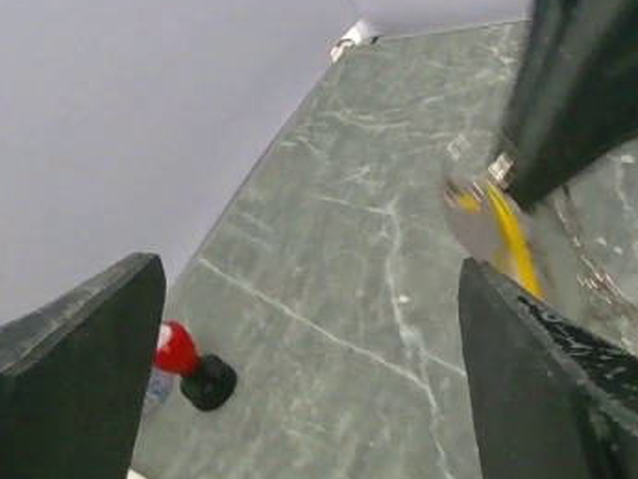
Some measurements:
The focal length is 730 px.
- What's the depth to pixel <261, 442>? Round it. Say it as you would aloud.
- fifty-three centimetres
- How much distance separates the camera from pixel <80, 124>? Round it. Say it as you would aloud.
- sixty-five centimetres
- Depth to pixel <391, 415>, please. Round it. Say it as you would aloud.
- forty-eight centimetres
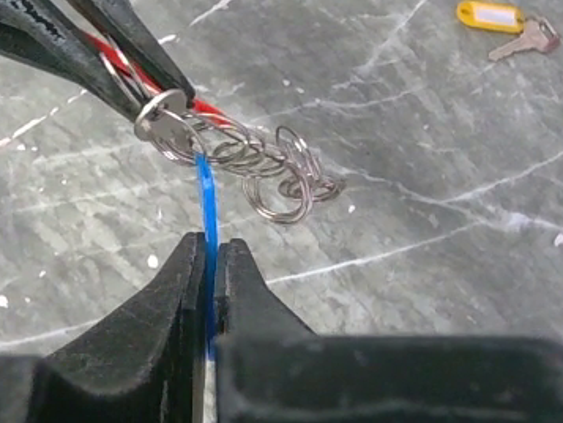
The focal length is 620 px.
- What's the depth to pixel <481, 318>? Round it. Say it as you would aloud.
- forty-one centimetres
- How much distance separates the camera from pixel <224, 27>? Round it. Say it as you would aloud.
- forty-one centimetres
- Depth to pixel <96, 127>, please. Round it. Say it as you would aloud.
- thirty-nine centimetres
